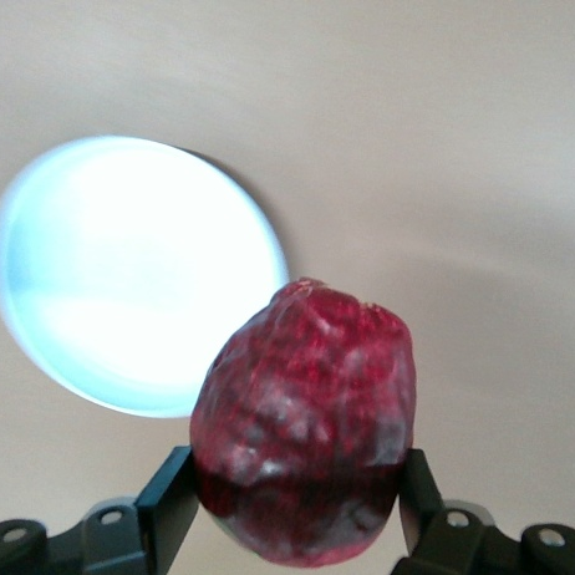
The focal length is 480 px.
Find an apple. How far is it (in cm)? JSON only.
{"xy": [303, 420], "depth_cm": 12.0}
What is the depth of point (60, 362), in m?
0.355
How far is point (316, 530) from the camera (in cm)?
12.3
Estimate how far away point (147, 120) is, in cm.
31.9
